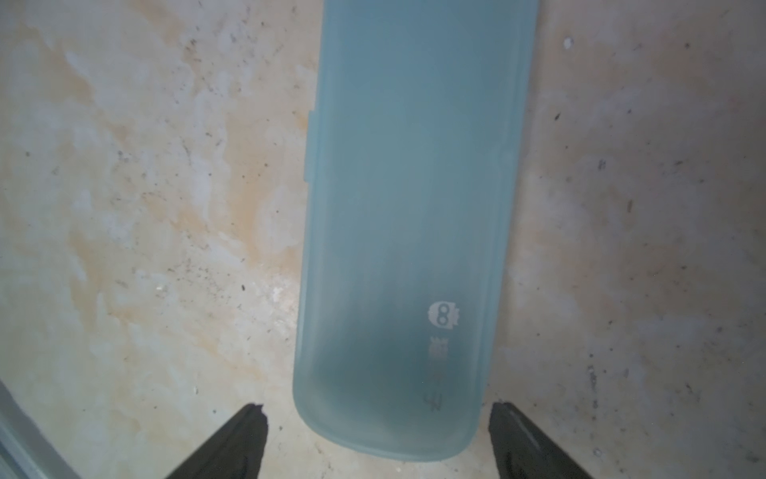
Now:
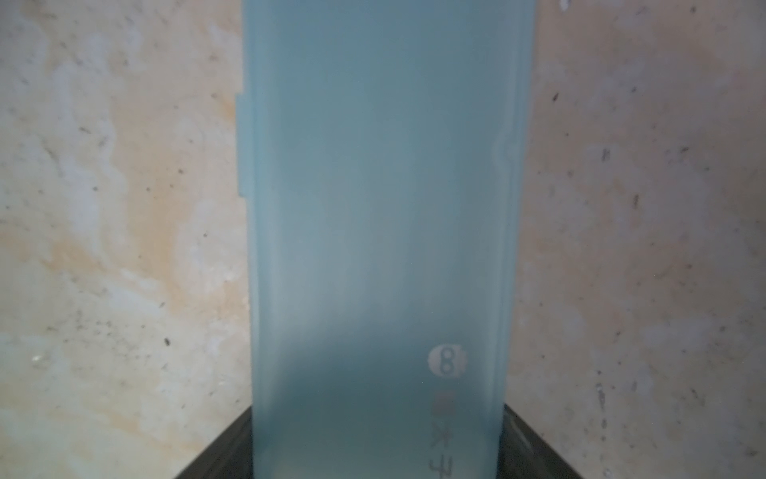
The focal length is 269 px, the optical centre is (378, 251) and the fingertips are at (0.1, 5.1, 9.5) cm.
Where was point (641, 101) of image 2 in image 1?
[636, 120]
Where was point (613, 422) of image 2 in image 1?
[604, 404]
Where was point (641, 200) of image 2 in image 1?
[635, 205]
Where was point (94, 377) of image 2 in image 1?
[192, 307]
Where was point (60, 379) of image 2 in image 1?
[171, 306]
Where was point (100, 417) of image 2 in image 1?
[192, 338]
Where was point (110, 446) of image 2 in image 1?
[196, 361]
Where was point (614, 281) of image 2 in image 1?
[607, 274]
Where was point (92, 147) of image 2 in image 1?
[212, 146]
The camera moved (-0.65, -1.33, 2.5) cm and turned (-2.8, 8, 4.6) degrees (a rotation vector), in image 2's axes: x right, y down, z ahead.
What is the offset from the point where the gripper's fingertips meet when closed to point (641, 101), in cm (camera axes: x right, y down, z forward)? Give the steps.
Match in image 1: (636, 120)
Lens distortion: small
Corrected for the turn = (636, 120) rotated by (2.8, -8, -4.6) degrees = (567, 102)
Disparity in x = 567 - 641 = -74 px
Pixels from centre = 567 - 378 = 189 px
Depth = (focal length × move right - pixels from centre × move ahead) / disparity = (269 × (-0.65) - 189 × 2.5) / (-74) = (-174.85 - 472.5) / (-74) = -647.35 / (-74) = 8.7 cm
Right of the camera ≈ 8.6 cm
Down from the camera ≈ -4.6 cm
From the fingertips = (right, down, depth) - fingertips = (8.6, -4.6, 8.7) - (0.1, 5.1, 9.5) = (8.5, -9.7, -0.8) cm
If I closed now, would that point be between the fingertips? no
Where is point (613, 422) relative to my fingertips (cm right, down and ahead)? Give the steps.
Match in image 1: (604, 404)
Lens distortion: small
Corrected for the turn = (604, 404) rotated by (2.8, -8, -4.6) degrees = (551, 358)
Disparity in y = 358 - 422 = -64 px
Pixels from centre = 358 - 251 = 107 px
Depth = (focal length × move down - pixels from centre × move ahead) / disparity = (269 × (-1.33) - 107 × 2.5) / (-64) = (-357.77 - 267.5) / (-64) = -625.27 / (-64) = 9.8 cm
Right of the camera ≈ 8.6 cm
Down from the camera ≈ 5.8 cm
From the fingertips = (right, down, depth) - fingertips = (8.6, 5.8, 9.8) - (0.1, 5.1, 9.5) = (8.5, 0.7, 0.3) cm
If I closed now, would that point be between the fingertips? no
